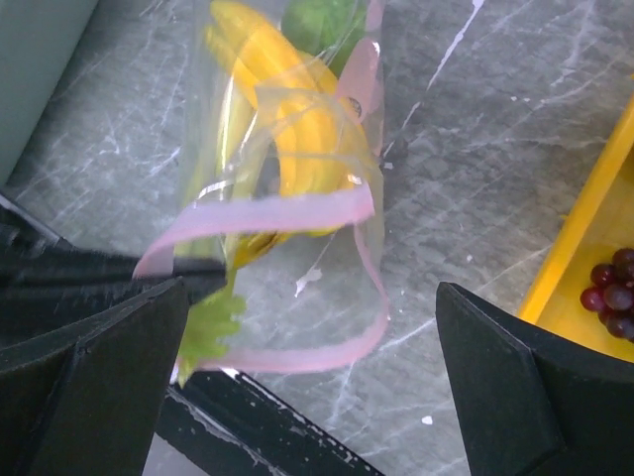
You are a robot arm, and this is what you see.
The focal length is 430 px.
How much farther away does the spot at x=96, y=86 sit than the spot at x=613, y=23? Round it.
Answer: 4 inches
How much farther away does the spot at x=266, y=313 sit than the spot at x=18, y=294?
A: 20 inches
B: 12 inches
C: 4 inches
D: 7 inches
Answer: B
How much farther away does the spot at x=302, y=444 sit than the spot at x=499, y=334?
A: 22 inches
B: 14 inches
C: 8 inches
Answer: B
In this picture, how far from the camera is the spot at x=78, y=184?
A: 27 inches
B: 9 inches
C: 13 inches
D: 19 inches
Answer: D
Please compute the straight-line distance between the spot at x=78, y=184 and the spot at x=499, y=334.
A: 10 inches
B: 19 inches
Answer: B
